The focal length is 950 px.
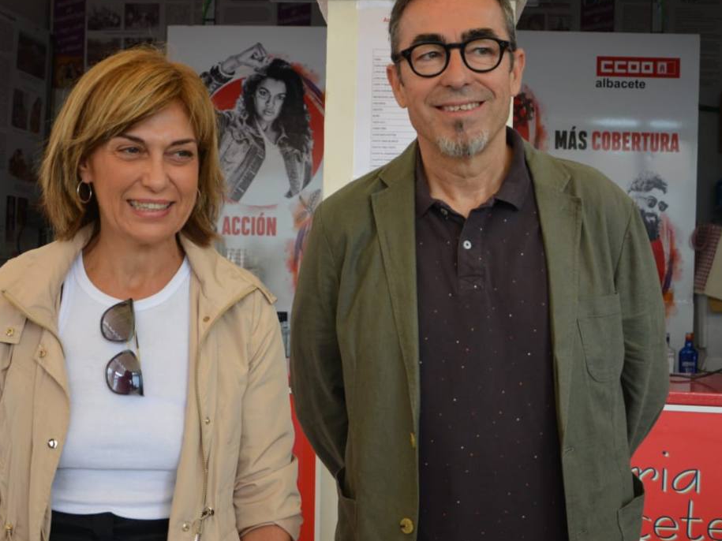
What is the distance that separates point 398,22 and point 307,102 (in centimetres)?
330

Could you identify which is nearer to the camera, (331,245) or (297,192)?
(331,245)

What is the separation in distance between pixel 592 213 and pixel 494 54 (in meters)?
0.31

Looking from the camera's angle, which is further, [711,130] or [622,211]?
[711,130]

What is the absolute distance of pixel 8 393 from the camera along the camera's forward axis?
1446 millimetres

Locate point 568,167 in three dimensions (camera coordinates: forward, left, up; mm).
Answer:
(1656, -359, 178)

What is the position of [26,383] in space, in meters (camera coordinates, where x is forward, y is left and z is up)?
(1.45, 0.51, -0.17)

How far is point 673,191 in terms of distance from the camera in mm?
4940

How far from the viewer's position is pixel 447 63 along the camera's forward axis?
5.09 ft

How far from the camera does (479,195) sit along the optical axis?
160 cm

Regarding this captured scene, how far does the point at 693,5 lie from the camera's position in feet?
19.8

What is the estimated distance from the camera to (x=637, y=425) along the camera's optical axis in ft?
5.71

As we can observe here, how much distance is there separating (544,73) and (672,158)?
0.80 m

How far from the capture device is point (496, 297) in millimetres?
1522

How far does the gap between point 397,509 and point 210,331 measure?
1.34 feet

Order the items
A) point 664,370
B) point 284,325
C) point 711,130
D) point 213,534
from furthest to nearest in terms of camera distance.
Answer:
point 711,130 > point 284,325 > point 664,370 > point 213,534

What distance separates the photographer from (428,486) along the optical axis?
1.51 metres

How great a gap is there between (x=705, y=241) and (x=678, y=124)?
679 millimetres

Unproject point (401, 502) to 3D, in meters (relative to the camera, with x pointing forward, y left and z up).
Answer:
(1.49, -0.06, -0.37)

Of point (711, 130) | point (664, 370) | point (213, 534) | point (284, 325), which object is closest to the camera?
point (213, 534)

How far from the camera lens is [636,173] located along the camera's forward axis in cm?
496

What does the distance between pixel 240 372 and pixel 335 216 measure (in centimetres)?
35

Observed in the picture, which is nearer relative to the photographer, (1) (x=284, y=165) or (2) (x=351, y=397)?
(2) (x=351, y=397)
